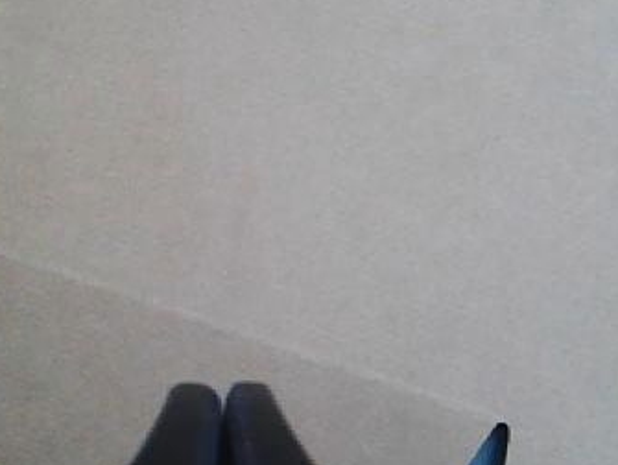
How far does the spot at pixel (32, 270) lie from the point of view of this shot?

Depth: 0.249 meters.

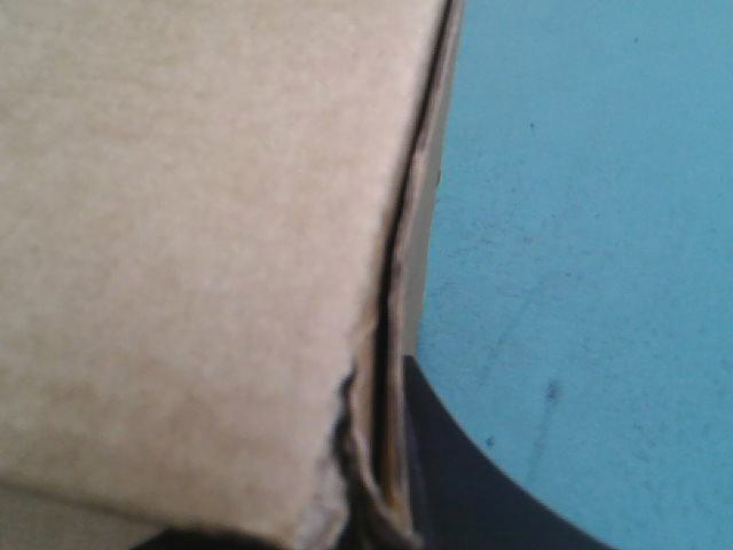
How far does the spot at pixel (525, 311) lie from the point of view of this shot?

Depth: 0.284 meters.

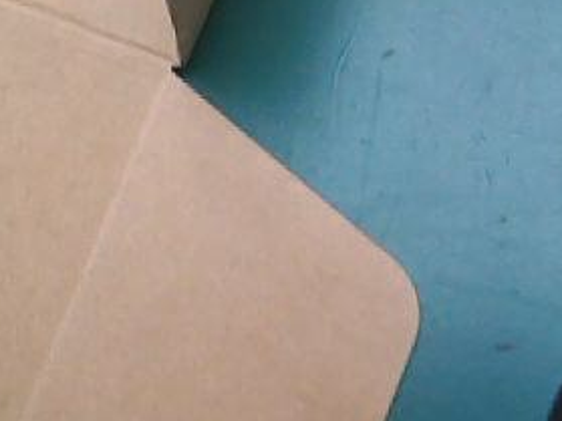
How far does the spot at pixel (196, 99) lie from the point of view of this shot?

Depth: 0.306 meters.

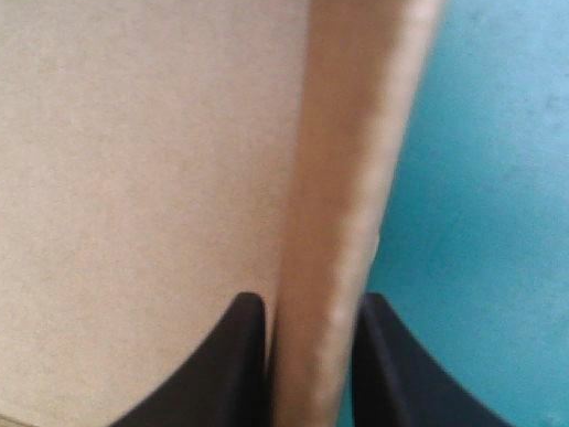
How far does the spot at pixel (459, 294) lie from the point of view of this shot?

Depth: 0.160 meters.

